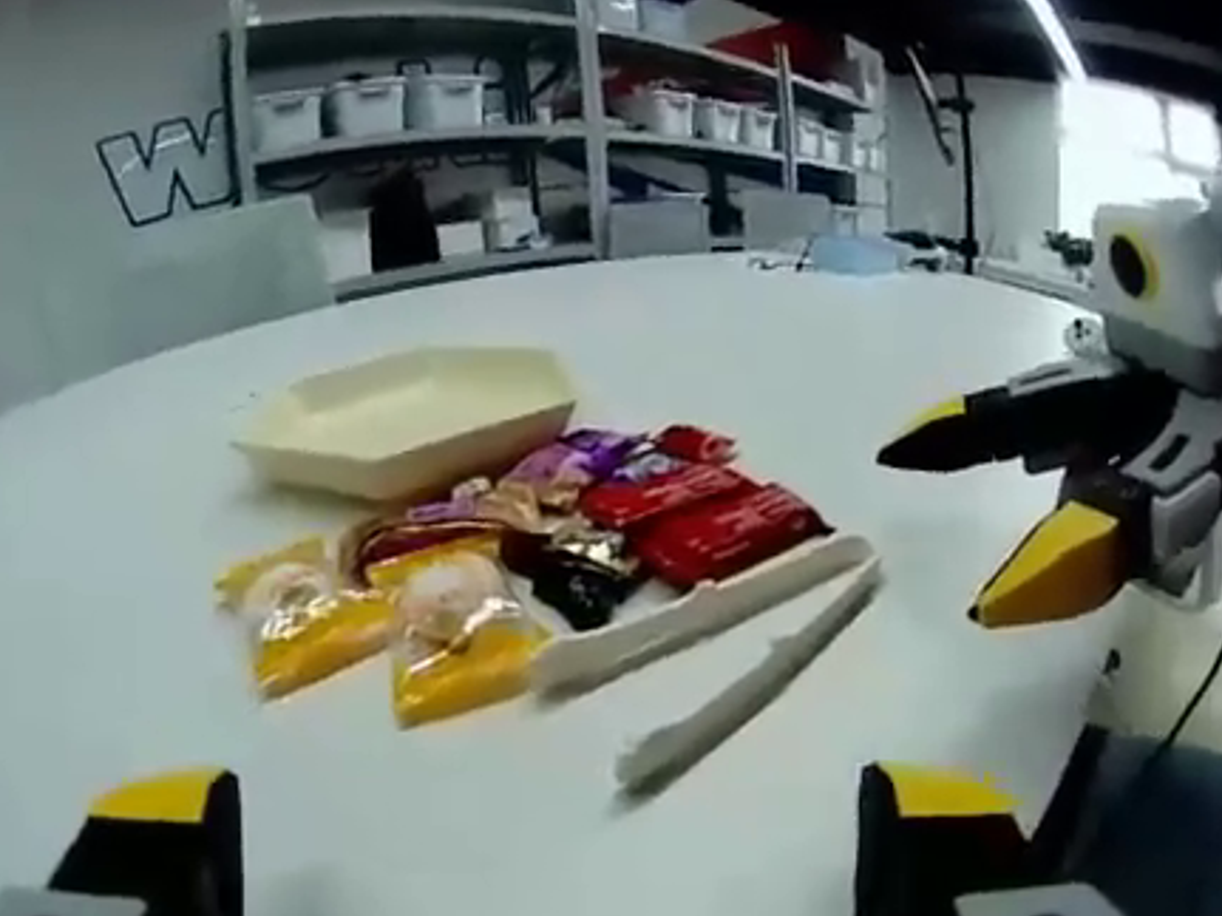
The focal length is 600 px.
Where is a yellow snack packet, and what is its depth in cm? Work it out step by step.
Location: (463, 636)
Endpoints: (392, 644), (522, 611)
Size in pixels = sqrt((522 - 392)^2 + (644 - 611)^2) = 134 px
Physical size: about 4.4 cm
Depth = focal length * physical size / size in pixels = 600 * 4.4 / 134 = 19.7 cm
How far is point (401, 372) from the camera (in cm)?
44.1
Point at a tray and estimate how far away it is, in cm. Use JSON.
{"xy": [395, 426], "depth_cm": 38.8}
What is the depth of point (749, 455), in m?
0.318
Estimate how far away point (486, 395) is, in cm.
41.9
